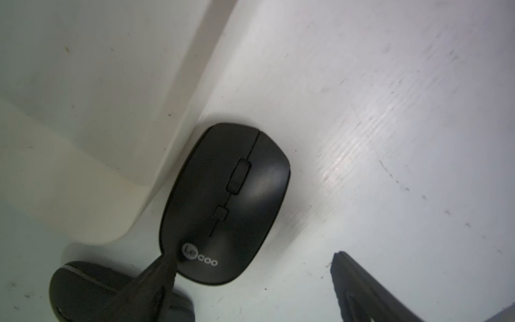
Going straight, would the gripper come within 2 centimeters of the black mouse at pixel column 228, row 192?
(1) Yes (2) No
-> (2) No
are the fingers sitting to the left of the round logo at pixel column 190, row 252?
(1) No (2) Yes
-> (1) No
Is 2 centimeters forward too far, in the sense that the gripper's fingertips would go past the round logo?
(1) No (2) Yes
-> (2) Yes
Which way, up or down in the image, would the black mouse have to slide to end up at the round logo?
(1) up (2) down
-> (2) down
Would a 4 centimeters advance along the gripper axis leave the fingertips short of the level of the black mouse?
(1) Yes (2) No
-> (2) No
